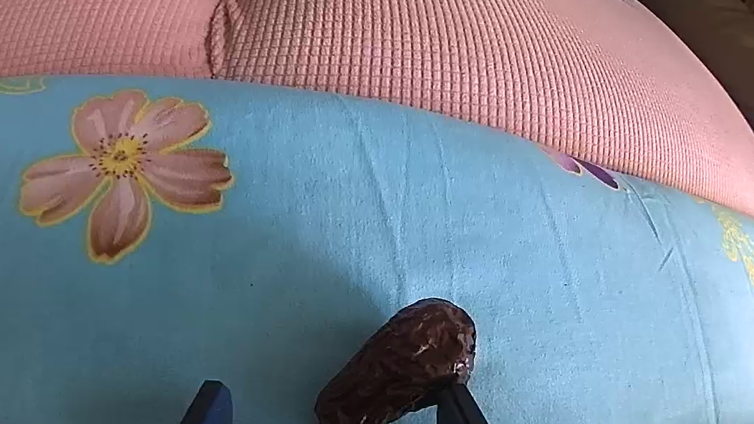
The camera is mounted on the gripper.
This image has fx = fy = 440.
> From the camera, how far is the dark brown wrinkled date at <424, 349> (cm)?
Depth: 12.0 centimeters.
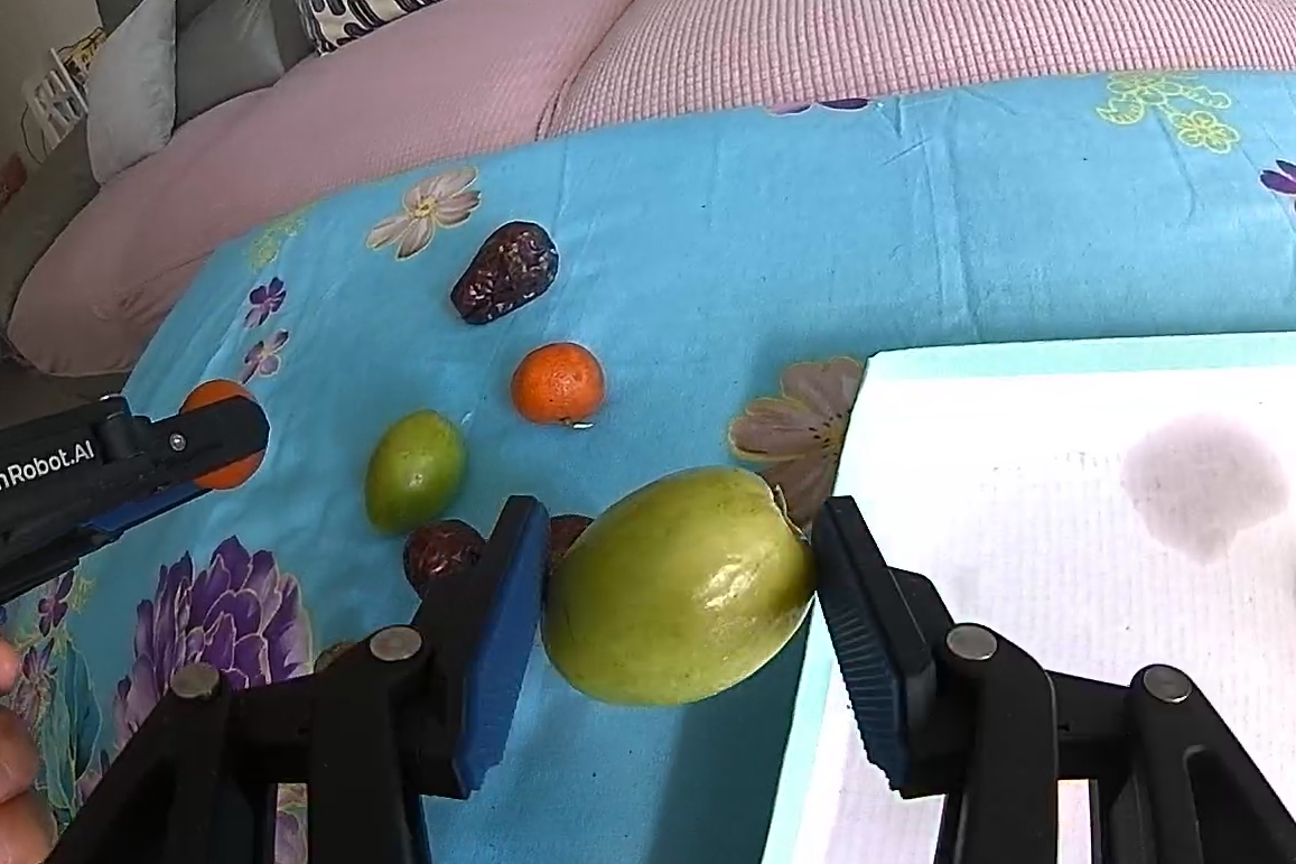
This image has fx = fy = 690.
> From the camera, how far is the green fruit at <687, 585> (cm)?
Depth: 10.0 centimeters.
